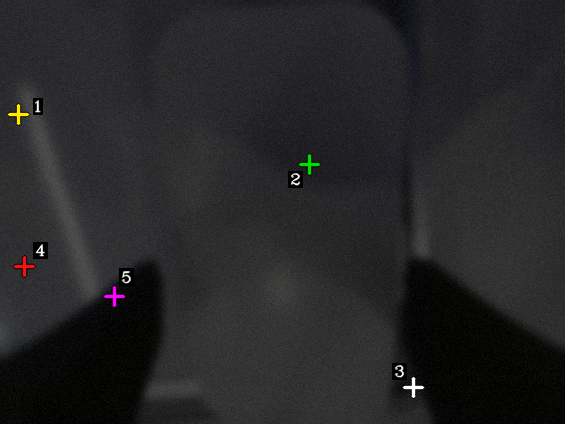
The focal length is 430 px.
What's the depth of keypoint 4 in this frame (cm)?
About 16.1 centimeters.
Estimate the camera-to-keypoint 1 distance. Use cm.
About 13.9 centimeters.
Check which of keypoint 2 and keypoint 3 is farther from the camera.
Keypoint 3.
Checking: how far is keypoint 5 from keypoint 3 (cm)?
About 12.1 centimeters.
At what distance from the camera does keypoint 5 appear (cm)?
About 9.6 centimeters.
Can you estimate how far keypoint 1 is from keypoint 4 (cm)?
About 5.7 centimeters.
